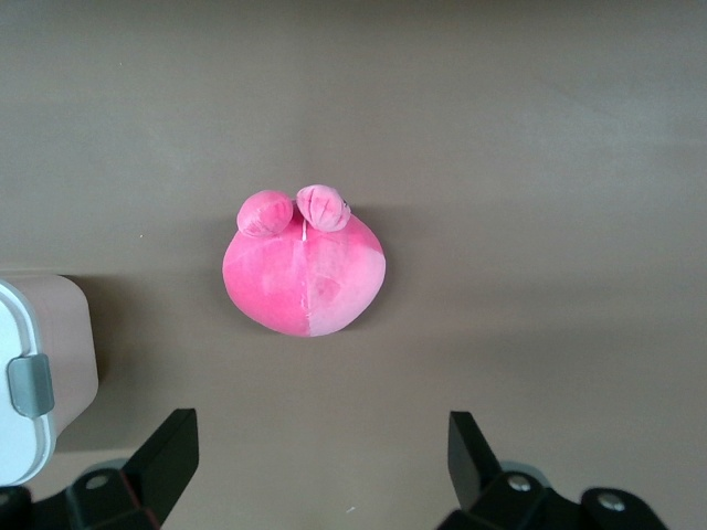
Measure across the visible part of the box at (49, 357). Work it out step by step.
Physical size ≈ 21.9 cm
Opposite edges: (49, 275), (49, 459)
Size in pixels = 459 - 275 = 184 px
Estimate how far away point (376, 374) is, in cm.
60.6
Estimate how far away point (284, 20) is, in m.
0.536
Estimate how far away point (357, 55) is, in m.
0.543
